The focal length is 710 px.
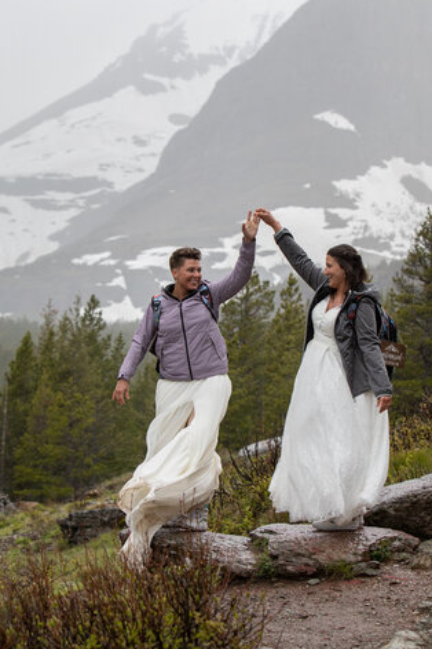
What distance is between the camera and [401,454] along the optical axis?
837 cm

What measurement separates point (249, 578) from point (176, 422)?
134 cm

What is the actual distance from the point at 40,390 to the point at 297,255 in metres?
32.0

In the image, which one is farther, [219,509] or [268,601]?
[219,509]

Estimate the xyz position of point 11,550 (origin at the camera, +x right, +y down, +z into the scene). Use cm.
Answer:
(-404, 446, 1431)

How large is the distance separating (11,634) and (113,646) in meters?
0.46

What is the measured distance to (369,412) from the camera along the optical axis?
549 cm

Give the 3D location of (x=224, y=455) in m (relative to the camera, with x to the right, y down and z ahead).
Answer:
(0.36, 5.16, 28.21)

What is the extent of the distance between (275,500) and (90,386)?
3521cm

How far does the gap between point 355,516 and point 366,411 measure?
2.85ft

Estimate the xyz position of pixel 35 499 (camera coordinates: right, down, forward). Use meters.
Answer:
(-9.19, 8.87, 36.61)

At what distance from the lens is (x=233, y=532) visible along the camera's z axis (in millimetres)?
7509

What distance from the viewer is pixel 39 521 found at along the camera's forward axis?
19.4 m

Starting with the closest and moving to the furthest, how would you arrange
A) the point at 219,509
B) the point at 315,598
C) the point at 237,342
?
the point at 315,598
the point at 219,509
the point at 237,342

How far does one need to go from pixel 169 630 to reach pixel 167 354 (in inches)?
115

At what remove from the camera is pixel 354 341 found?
559 cm

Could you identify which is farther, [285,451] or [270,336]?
[270,336]

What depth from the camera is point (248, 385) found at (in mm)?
33593

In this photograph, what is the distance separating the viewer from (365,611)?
4.77m

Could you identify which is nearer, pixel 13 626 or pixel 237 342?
pixel 13 626

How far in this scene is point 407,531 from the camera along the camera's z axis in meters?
6.17

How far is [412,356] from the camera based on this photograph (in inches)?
1044

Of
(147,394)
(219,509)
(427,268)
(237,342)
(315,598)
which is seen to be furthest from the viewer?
(147,394)
